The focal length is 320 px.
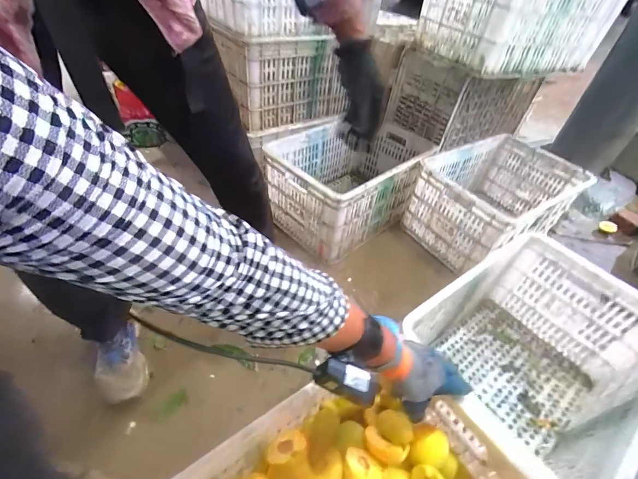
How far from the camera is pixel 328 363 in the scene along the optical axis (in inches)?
13.17

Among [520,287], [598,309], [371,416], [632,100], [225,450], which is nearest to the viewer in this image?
[225,450]

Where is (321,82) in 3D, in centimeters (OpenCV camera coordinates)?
(0.8, -49.5, 101.7)

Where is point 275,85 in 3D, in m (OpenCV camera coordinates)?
(-0.124, -0.433, 0.906)

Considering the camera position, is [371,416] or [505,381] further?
[505,381]

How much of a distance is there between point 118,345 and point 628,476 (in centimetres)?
88.8

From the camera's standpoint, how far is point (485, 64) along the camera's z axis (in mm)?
786

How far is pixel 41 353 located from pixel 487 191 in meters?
1.481

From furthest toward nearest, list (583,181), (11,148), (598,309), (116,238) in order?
(583,181) > (598,309) > (116,238) > (11,148)

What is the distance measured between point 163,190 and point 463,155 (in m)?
1.068

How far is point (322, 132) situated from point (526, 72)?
1.914 feet

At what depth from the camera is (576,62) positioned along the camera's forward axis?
35.41 inches

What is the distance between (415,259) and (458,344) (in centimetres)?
32.2

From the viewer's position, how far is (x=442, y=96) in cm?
97.3

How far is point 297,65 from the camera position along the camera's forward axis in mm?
875

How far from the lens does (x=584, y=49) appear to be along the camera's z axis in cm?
87.4

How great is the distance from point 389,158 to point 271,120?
1.533 ft

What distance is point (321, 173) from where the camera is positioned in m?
1.217

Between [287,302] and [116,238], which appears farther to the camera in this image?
[287,302]

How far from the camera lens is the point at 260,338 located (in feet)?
1.018

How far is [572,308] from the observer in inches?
30.01

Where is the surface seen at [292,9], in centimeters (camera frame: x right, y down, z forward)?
(-6.0, -51.9, 72.5)
